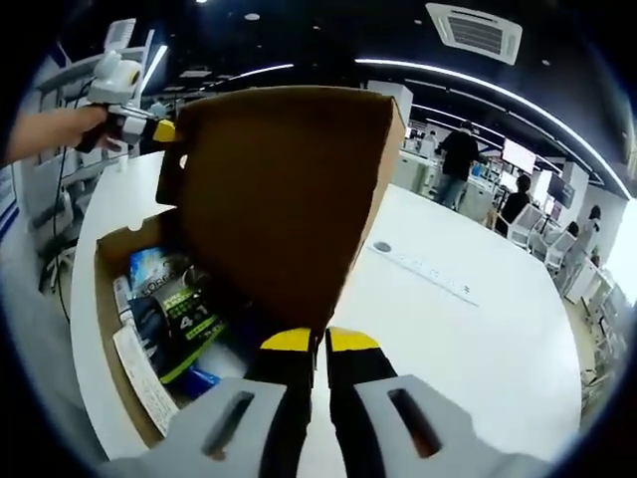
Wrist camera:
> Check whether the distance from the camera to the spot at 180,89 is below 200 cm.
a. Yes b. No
b
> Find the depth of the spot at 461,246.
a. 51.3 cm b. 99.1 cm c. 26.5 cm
a
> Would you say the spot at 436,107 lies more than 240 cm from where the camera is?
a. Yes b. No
a
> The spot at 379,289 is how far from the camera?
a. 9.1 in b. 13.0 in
b
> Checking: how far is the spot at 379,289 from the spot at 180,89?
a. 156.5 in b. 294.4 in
b
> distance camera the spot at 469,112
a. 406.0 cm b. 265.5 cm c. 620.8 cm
a
